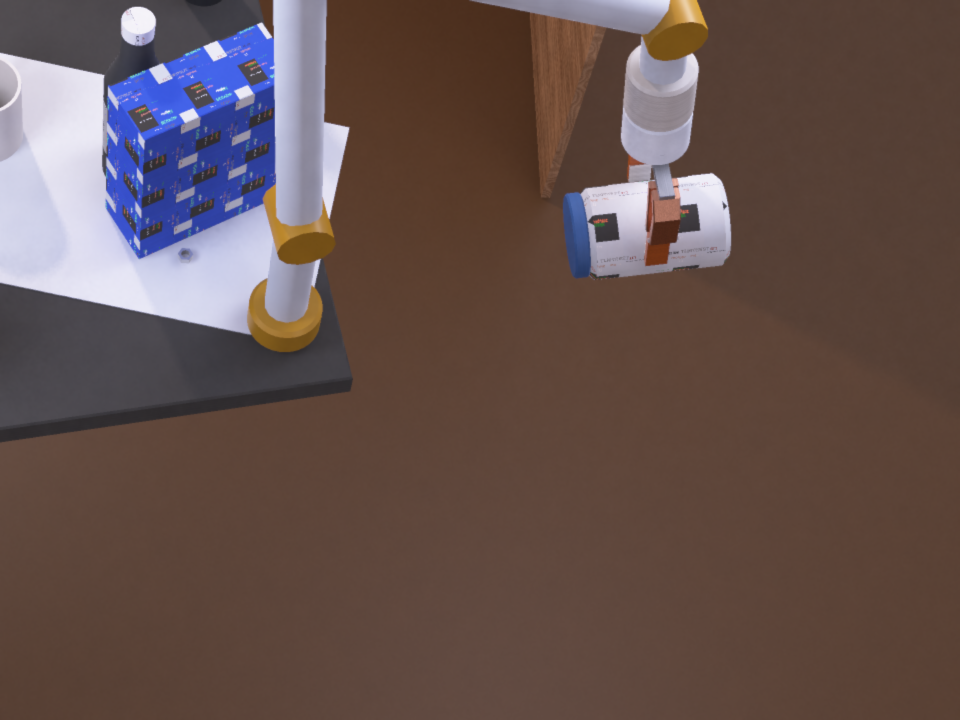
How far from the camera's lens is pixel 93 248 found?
214.0 centimetres

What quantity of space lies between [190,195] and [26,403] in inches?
9.70

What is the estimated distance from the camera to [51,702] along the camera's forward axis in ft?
9.46

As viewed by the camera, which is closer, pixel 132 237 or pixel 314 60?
pixel 314 60

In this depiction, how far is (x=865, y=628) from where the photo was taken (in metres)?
3.12

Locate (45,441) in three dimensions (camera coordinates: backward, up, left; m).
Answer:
(-3.062, -0.112, 0.595)

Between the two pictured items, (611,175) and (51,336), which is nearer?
(51,336)

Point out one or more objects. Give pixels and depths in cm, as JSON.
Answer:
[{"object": "box", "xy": [192, 141], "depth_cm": 201.8}]

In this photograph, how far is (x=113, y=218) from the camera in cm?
215.6

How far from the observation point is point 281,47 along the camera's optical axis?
5.663 feet

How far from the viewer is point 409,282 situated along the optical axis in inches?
129.04

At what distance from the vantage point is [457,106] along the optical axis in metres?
3.45

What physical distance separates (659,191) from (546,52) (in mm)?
1423

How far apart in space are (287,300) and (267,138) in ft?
0.52

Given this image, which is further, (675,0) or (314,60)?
(675,0)

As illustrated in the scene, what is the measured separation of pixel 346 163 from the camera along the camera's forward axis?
3363 mm

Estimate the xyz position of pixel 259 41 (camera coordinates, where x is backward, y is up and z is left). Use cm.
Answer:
(-204.1, 29.1, 20.1)

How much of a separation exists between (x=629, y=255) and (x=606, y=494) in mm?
1075
